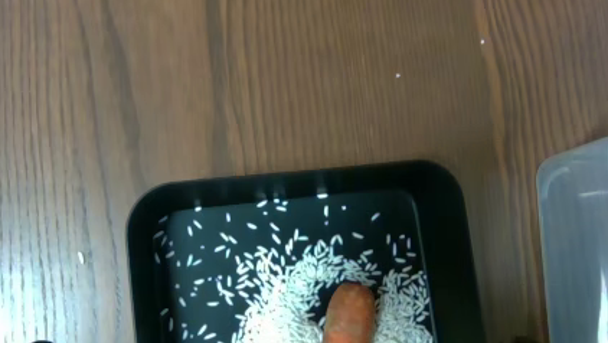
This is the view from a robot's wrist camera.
> Say the depth of the spot at pixel (x=556, y=13). Report lengths in millimeters. Number only.
367
> Say the depth of the spot at pixel (x=64, y=128). Report lengths in millimeters. Number only.
269
> Say the depth of the spot at pixel (x=301, y=150). Report lengths in millimeters. Number only.
299
> Say the depth of the spot at pixel (x=431, y=277). Report lengths in millimeters. Number only.
297
> Say the depth of the spot at pixel (x=496, y=74). Report lengths in millimeters. Number only.
344
> Say the depth of the spot at pixel (x=600, y=117). Report lengths in millimeters. Number only.
358
> depth of the spot at pixel (x=529, y=6)
Report lengths in millimeters. Number only.
363
> Tell me how far it is between the spot at pixel (x=529, y=6) and the spot at pixel (x=64, y=128). Report lengths in millimeters. Number only.
336
